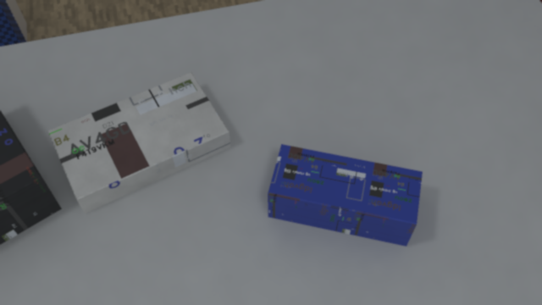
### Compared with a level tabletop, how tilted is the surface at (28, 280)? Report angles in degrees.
0

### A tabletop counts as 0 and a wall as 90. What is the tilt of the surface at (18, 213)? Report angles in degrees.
90

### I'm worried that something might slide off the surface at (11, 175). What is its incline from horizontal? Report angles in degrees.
0

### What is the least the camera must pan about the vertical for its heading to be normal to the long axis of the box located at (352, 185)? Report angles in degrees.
13

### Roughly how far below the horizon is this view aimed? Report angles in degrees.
57

